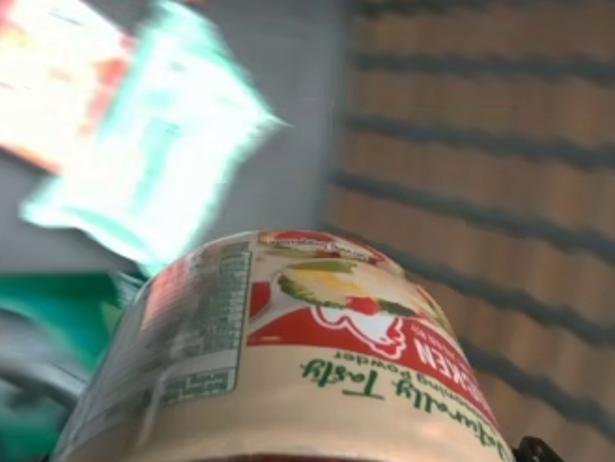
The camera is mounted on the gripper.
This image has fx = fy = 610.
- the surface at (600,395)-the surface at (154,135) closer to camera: surface at (600,395)
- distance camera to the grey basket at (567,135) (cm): 27
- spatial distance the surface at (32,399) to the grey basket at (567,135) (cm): 25
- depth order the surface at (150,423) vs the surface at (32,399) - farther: surface at (32,399)
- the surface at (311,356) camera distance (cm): 8
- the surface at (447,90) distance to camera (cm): 32
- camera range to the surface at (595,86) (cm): 26
